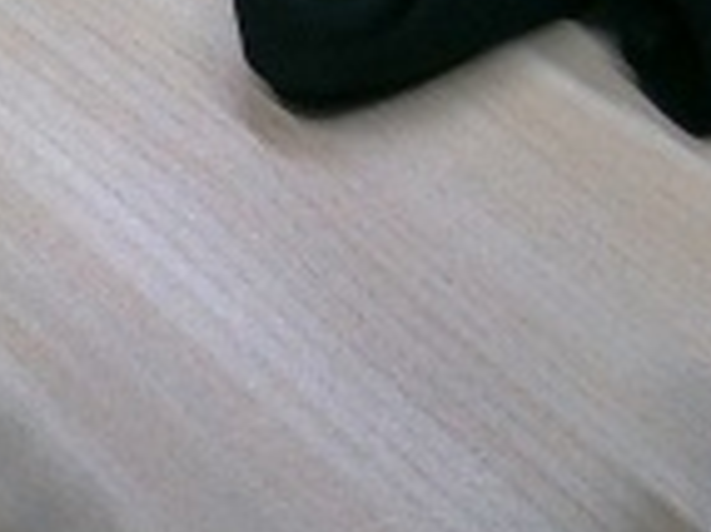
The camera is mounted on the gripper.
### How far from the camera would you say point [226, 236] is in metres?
0.123

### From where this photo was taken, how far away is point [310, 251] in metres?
0.123

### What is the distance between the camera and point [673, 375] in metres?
0.120

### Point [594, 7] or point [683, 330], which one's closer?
point [683, 330]

